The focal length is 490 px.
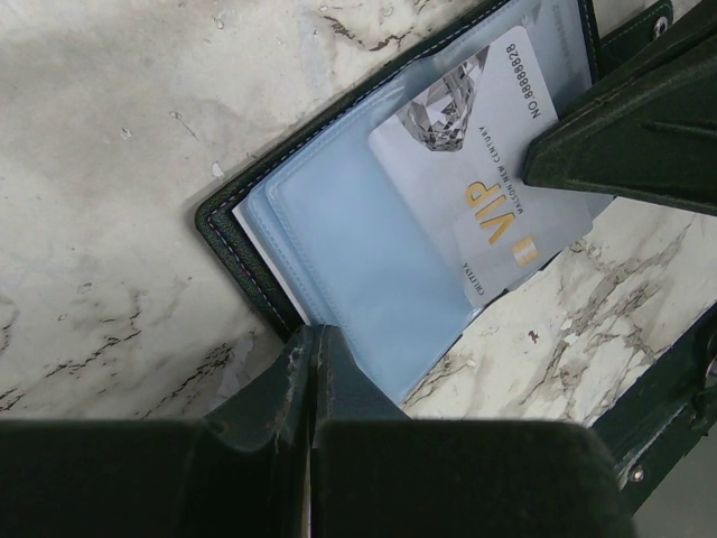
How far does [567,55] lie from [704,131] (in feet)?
0.184

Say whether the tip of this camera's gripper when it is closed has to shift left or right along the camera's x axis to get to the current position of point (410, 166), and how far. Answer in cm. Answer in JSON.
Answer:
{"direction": "right", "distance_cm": 2.8}

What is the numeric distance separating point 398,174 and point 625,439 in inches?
10.75

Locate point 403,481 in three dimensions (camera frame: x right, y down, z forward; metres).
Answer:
(0.003, 0.014, 0.032)

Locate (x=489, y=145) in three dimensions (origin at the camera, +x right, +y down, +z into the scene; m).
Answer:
(0.041, -0.039, 0.155)

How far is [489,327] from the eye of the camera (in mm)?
208

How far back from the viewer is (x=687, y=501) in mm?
421

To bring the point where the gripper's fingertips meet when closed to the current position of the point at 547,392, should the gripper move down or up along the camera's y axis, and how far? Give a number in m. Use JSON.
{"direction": "down", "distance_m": 0.043}

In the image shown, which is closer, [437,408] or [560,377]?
[437,408]

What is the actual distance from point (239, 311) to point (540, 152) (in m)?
0.104

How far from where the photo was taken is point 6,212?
10.1 cm

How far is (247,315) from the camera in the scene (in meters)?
0.141

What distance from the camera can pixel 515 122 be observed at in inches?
6.08

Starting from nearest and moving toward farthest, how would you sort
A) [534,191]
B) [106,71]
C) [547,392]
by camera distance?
[106,71], [534,191], [547,392]

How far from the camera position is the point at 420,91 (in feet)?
0.481

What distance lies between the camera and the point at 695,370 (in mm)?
357

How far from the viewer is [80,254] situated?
0.112 m

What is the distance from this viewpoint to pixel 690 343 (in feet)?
1.126

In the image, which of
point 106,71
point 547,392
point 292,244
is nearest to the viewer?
point 106,71

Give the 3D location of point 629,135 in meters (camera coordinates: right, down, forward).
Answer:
(0.081, -0.040, 0.148)

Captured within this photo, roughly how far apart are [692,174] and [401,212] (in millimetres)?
93

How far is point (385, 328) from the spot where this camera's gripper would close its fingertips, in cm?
2.5

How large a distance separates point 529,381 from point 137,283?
0.615 feet

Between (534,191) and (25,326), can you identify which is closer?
(25,326)

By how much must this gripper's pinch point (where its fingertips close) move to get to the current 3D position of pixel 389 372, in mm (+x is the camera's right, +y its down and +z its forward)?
(23, 15, 18)
